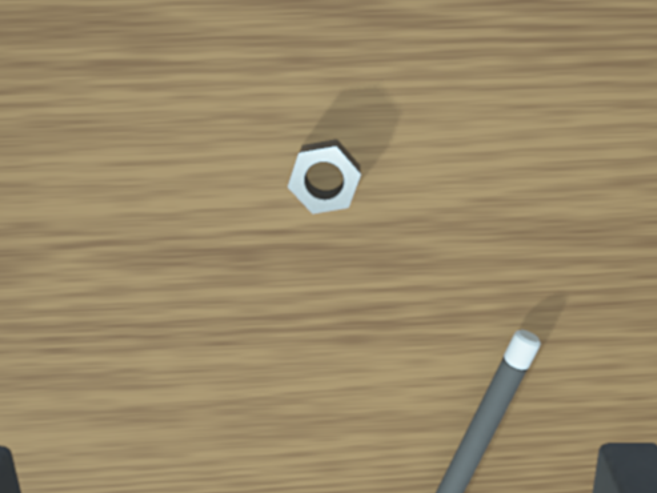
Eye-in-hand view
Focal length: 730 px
The pen at x=473, y=445 is how far from the nut at x=321, y=196?
=> Approx. 10.6 cm
Range to the surface at x=621, y=404?
=> Approx. 25.8 cm
What is the distance between the surface at x=476, y=208 and the surface at x=583, y=311, measured point to point?
=> Approx. 5.4 cm
What's the z-distance of the surface at x=416, y=197 from the camera?
=> Approx. 23.2 cm
If I'm looking through this camera, how far away is the surface at x=632, y=333?
=> Approx. 24.7 cm
